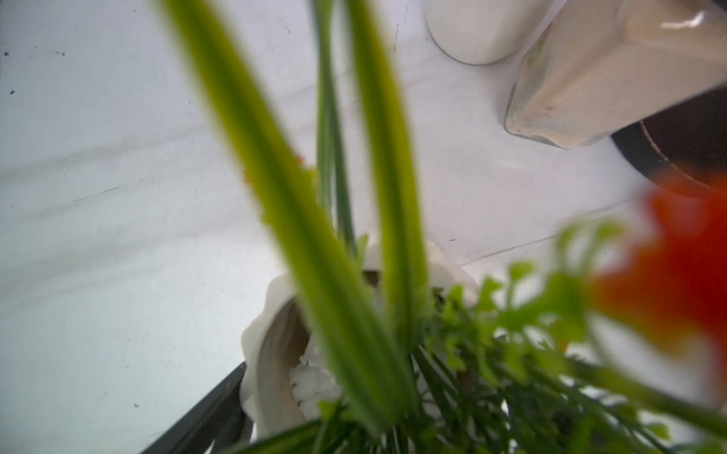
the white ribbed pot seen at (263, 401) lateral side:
left
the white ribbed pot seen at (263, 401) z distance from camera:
8.1 cm
